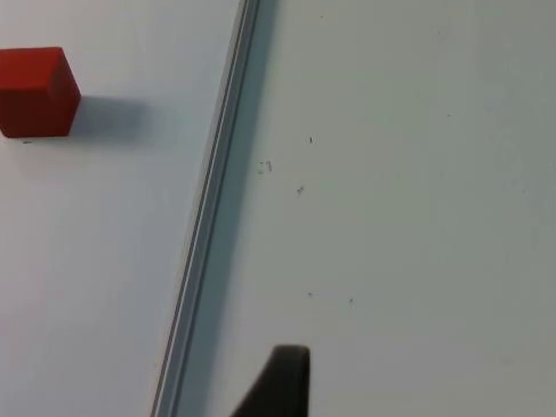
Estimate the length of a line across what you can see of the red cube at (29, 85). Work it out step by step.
Actual size ≈ 6.6 cm
Endpoints: (28, 48), (32, 136)
Size in pixels = √((32 - 28)² + (136 - 48)²) = 88 px
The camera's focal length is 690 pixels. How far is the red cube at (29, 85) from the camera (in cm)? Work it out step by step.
Depth = focal length × actual size / size in pixels = 690 × 6.6 / 88 = 51.8 cm
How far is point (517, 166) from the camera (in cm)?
51.1
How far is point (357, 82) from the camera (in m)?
0.58
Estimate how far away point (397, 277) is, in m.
0.45
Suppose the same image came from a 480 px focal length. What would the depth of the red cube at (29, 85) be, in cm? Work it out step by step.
Depth = focal length × actual size / size in pixels = 480 × 6.6 / 88 = 36.0 cm
